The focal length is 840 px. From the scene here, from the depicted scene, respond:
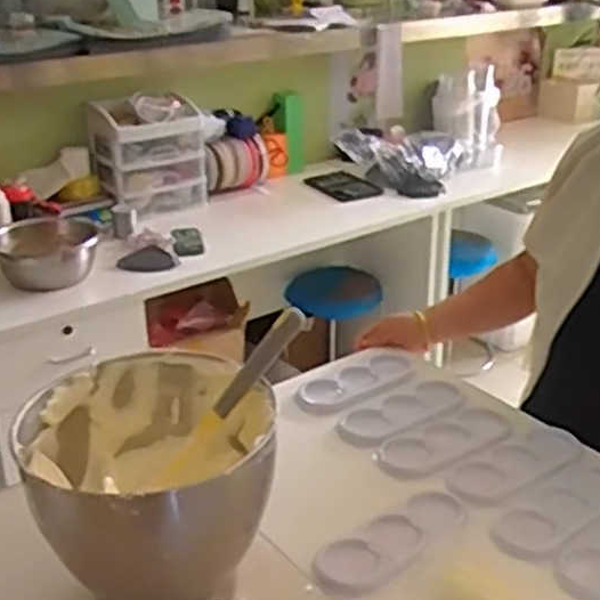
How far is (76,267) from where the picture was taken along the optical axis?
2.15m

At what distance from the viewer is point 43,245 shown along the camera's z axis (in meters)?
2.22

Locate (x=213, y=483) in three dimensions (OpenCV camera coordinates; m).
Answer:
(-0.075, 0.161, 0.746)

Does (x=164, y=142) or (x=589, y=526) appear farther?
(x=164, y=142)

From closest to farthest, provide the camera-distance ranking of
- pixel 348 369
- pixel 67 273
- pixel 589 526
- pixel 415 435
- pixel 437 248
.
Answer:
pixel 589 526, pixel 415 435, pixel 348 369, pixel 67 273, pixel 437 248

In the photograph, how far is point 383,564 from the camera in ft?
3.08

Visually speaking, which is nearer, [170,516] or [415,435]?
[170,516]

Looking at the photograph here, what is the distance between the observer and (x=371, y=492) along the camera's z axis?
41.37 inches

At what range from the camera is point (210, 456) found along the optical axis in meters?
0.91

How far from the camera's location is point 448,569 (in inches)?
36.32

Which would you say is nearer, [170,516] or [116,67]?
[170,516]

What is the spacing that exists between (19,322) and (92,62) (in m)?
1.05

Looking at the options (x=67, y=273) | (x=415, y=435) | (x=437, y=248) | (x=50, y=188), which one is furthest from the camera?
(x=437, y=248)

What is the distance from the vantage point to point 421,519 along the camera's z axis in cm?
100.5

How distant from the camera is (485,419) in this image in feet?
3.96

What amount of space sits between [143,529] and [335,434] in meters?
0.48

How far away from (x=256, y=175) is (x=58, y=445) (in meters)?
2.14

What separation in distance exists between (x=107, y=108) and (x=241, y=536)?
209.0 cm

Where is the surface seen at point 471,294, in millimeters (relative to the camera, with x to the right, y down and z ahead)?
(292, -9, 1426)

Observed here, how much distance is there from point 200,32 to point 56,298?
1.19 m

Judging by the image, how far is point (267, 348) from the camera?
0.87m

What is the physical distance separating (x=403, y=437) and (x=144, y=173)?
5.641 ft

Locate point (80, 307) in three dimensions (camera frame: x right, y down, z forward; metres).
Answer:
(-0.530, 0.018, 2.058)
